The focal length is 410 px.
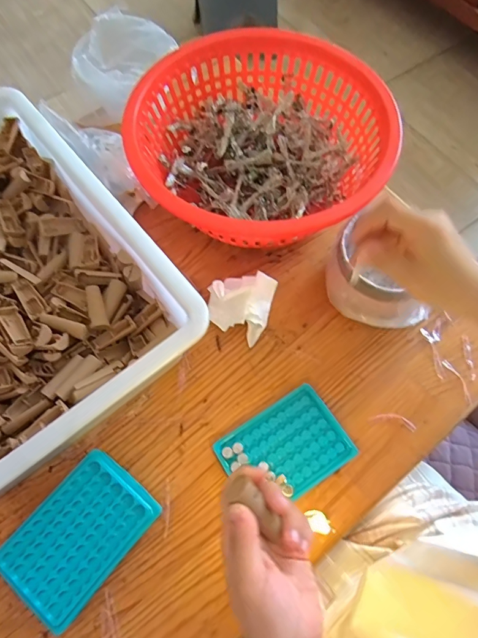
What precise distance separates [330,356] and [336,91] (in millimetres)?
369

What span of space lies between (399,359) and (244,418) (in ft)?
0.66

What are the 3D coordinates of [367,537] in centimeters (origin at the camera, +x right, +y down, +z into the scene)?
(13.9, 23.5, 43.9)

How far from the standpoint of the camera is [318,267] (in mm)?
539

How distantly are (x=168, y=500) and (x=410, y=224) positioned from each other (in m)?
0.36

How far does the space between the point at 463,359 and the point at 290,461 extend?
0.25 metres

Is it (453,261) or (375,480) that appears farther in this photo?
(375,480)

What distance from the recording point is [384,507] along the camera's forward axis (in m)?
0.45

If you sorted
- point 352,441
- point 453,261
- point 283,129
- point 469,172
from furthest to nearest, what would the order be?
point 469,172 > point 283,129 > point 352,441 > point 453,261

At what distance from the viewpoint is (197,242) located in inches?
21.65

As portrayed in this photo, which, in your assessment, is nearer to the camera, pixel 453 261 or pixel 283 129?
pixel 453 261

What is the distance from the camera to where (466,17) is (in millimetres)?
1375

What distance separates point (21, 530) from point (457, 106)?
1609mm

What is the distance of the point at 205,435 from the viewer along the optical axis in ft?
1.50

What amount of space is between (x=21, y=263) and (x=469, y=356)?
535 millimetres

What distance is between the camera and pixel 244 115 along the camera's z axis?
559 mm

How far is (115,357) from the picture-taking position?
440 millimetres

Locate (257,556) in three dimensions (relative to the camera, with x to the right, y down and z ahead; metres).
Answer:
(0.012, 0.152, 0.262)

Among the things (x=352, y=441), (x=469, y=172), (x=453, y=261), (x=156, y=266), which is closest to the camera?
(x=453, y=261)

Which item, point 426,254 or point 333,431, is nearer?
point 426,254

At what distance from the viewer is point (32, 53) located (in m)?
1.52

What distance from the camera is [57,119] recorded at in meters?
0.49

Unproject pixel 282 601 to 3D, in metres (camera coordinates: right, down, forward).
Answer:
(0.027, 0.176, 0.254)
